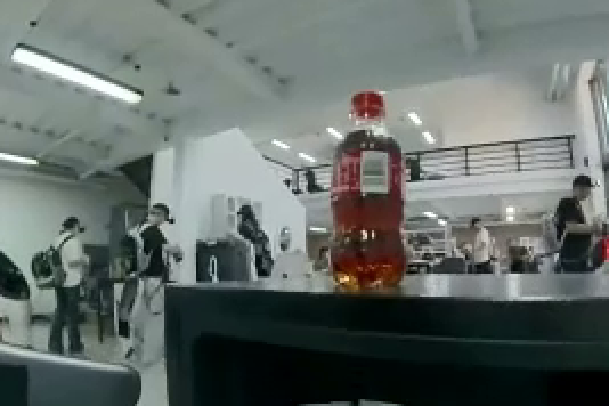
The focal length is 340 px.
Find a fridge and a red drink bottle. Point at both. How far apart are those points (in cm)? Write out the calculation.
Fridge: pixel (528, 347), depth ≈ 13.9 cm
Red drink bottle: pixel (366, 195), depth ≈ 25.2 cm
Difference in the image plane ≈ 10.3 cm
Depth difference = 25.2 - 13.9 = 11.3 cm
Distance = sqrt(difference in the image plane^2 + depth difference^2) = sqrt(10.3^2 + 11.3^2) = 15.3 cm
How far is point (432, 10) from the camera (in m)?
2.105
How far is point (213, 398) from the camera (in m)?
0.241
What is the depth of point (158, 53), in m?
2.436
